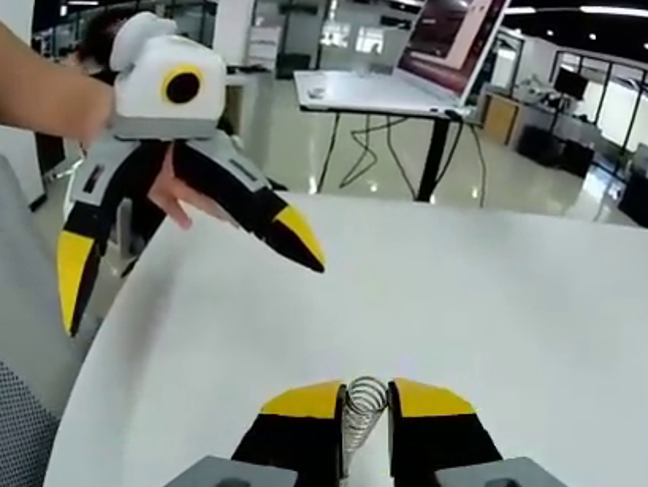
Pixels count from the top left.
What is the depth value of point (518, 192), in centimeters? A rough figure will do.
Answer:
296 centimeters.
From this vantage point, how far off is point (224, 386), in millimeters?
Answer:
Depth: 218 millimeters.
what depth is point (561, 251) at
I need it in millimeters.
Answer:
Maybe 433 millimeters.
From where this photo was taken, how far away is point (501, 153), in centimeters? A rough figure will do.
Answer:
I'd estimate 412 centimeters.
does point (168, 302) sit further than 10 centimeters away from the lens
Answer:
Yes.
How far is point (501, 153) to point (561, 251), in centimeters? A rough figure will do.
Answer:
Estimated: 443 centimeters.
